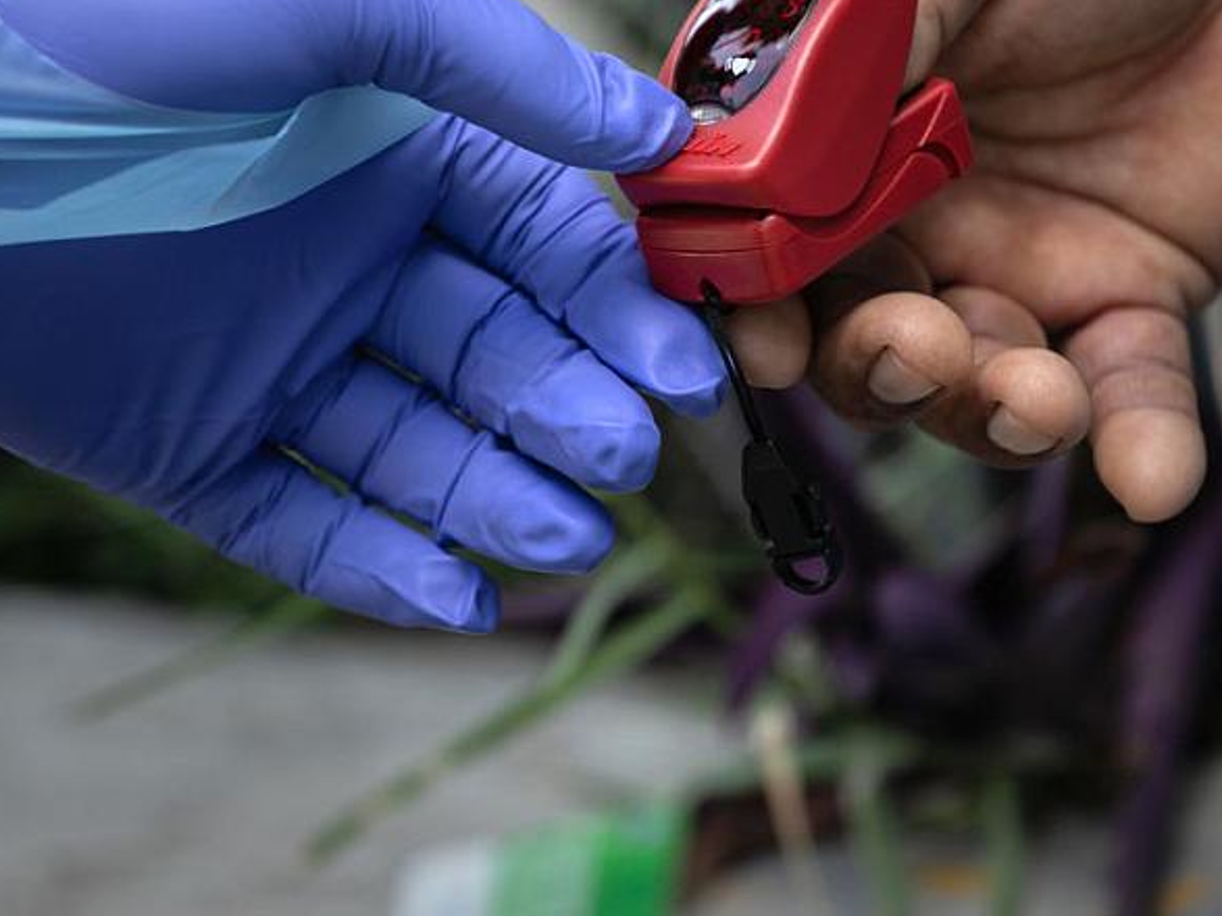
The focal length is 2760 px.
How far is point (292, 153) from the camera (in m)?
0.449
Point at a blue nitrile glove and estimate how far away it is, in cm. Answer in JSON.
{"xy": [327, 265], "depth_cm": 47.2}
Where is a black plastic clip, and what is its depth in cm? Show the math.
Location: (775, 488)
Edge pixels: (704, 284), (817, 592)
Size in the image = √((817 - 704)² + (592 - 284)²) = 328 px
Actual size ≈ 5.3 cm
Depth = focal length × actual size / size in the image = 2760 × 5.3 / 328 = 44.6 cm
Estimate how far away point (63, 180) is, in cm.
43.7
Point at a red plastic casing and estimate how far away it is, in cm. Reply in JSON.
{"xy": [802, 146], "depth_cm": 43.3}
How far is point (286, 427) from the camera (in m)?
0.486
